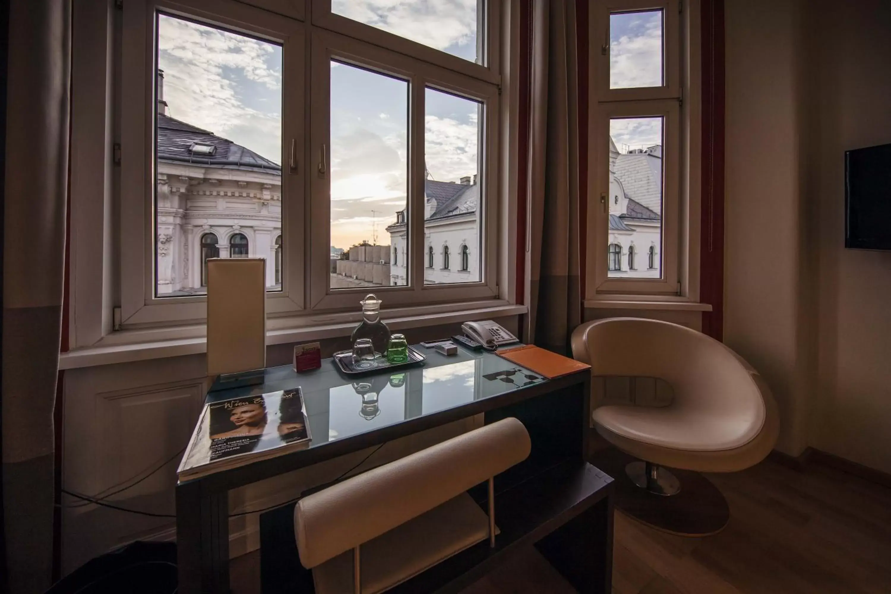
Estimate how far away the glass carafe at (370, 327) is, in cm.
129.7
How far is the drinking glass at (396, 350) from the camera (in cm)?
124.7
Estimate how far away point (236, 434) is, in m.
0.76
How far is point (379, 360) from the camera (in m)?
1.21
